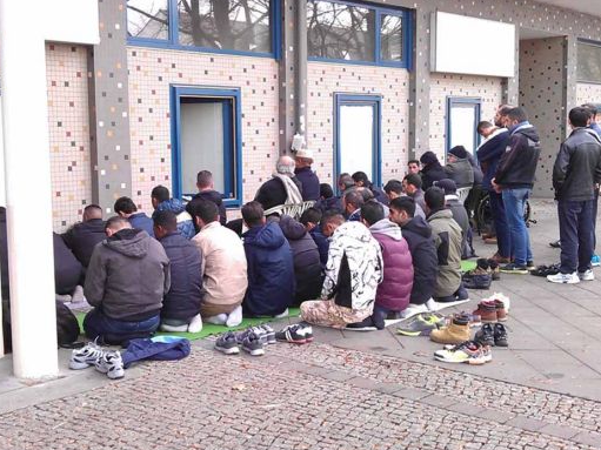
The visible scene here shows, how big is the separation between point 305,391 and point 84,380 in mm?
1469

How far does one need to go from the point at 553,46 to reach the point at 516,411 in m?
14.9

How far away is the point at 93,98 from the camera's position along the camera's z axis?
9165 millimetres

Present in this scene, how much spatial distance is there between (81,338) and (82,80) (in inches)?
146

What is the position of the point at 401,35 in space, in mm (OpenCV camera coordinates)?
(1641, -3081, 13814)

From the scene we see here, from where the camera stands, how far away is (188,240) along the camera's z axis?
23.1 feet

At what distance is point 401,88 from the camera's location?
13788 mm

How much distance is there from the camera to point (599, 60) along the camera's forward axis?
20.0m

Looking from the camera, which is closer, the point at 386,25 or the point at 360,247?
the point at 360,247

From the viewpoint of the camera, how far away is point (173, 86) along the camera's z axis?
1007cm

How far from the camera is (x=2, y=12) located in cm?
522

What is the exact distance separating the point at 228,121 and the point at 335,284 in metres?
4.71

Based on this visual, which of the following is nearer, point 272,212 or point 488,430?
point 488,430

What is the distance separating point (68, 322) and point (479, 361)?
10.0 feet

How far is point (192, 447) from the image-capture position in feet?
14.3

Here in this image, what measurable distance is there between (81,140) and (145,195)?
105 cm

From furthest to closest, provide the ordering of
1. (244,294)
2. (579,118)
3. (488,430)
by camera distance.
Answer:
(579,118), (244,294), (488,430)

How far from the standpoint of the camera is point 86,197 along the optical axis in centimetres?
936

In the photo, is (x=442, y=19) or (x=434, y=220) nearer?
(x=434, y=220)

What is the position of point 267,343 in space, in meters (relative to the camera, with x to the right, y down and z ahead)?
(-0.26, 0.92, 6.54)

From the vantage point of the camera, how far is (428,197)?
8.21 meters

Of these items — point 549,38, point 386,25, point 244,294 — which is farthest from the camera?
point 549,38

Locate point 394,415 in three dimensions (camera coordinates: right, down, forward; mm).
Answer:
(541, 1097, 4883)
